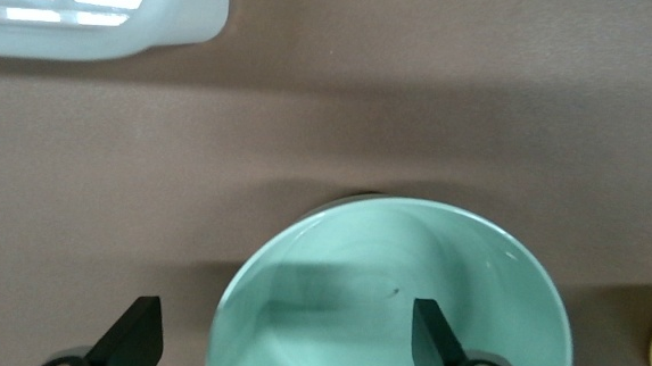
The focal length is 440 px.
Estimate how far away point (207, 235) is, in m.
0.170
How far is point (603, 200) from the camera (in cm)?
17.2
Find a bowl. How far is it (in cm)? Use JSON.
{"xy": [333, 326], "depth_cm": 17.9}
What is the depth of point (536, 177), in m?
0.169
